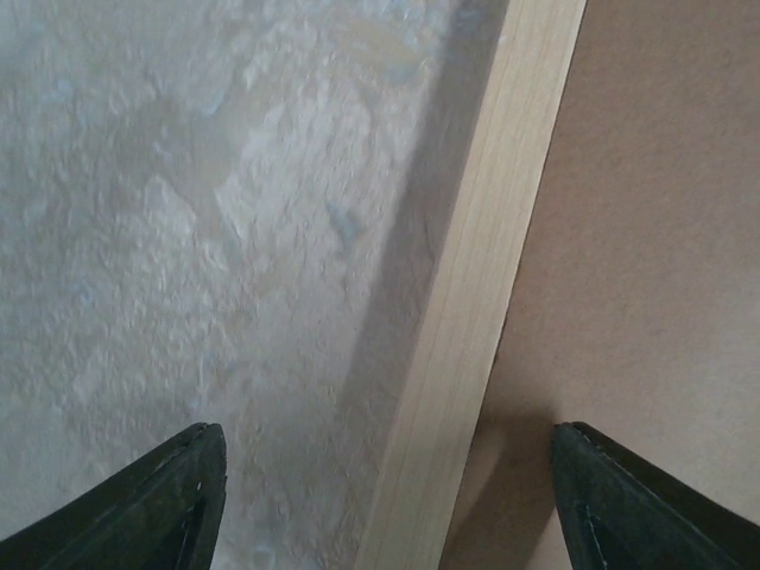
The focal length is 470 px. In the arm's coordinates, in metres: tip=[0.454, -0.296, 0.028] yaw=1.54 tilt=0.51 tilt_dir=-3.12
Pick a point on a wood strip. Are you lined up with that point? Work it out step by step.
Wood strip: pixel (439, 406)
Where the gripper would land: (388, 445)
Gap right in the image ≈ 0.012 m
Gap up in the image ≈ 0.008 m
Image right, in the arm's axes = (cos(yaw), sin(yaw)) = (cos(1.54), sin(1.54)) = (0.031, 1.000)
Image up, in the arm's axes = (-sin(yaw), cos(yaw)) = (-1.000, 0.031)
Move = gap right · image right + gap up · image up = 0.012 · (0.031, 1.000) + 0.008 · (-1.000, 0.031) = (-0.008, 0.012) m
Goal = tip + move = (0.454, -0.296) + (-0.008, 0.012) = (0.446, -0.284) m
Length of the move = √((-0.008)² + 0.012²) = 0.014 m
Lined up (within 0.02 m)? 0.014 < 0.02, so yes
